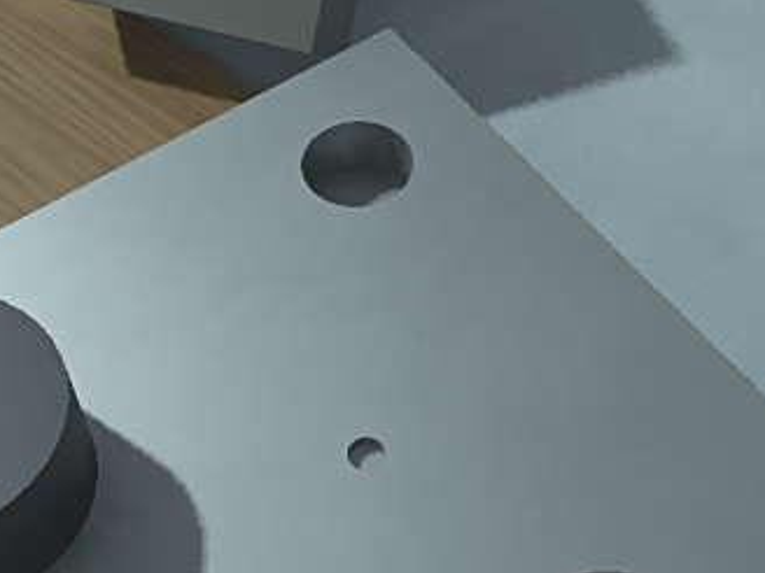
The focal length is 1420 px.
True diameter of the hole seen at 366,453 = 0.8 cm
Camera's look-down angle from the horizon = 54°
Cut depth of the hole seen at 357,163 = 1.5 cm
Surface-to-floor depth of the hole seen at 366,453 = 0.3 cm
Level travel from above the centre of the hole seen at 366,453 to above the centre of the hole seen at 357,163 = 7.7 cm
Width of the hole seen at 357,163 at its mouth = 2.6 cm
